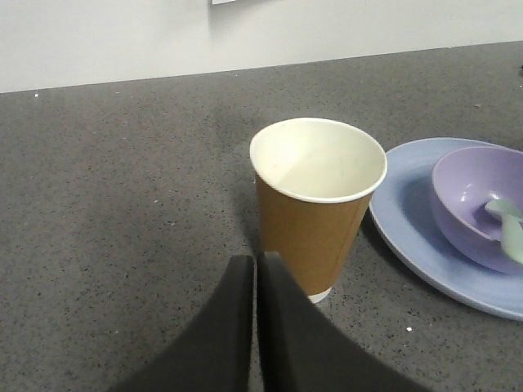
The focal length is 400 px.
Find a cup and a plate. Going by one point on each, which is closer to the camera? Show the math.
Cup: at (315, 221), depth ≈ 24.6 cm
Plate: at (409, 237), depth ≈ 35.4 cm
Depths: 24.6 < 35.4
Answer: cup
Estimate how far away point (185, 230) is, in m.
0.374
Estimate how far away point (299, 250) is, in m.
0.270
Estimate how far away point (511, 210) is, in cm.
37.1
